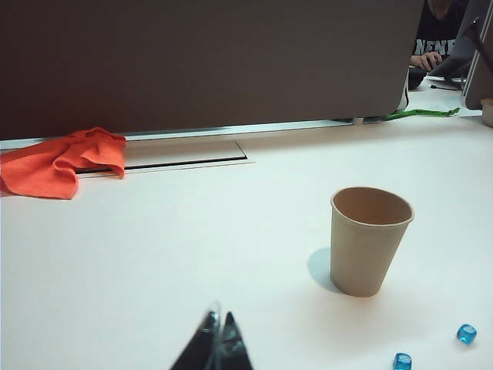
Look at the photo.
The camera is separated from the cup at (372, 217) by 37.0 cm.
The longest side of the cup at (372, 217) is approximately 10.9 cm.
